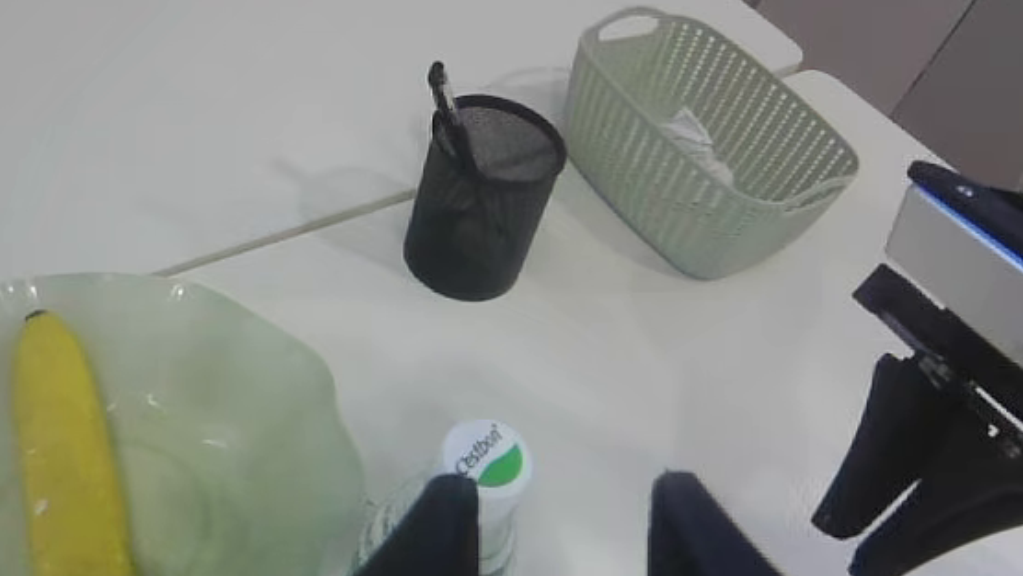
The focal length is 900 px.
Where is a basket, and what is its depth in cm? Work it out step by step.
Pixel: (792, 164)
Opposite edges: (581, 36), (795, 236)
Span in the image = √((795 − 581)² + (236 − 36)²) = 293 px
Physical span ≈ 21.6 cm
Distance = focal length × physical span ÷ span in the image = 900 × 21.6 ÷ 293 = 66.3 cm
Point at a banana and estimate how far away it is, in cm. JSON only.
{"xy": [80, 543], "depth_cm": 37.3}
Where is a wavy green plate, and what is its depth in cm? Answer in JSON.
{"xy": [243, 483], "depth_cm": 44.8}
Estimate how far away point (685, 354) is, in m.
0.62
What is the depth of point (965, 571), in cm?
56.4
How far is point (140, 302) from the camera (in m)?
0.45
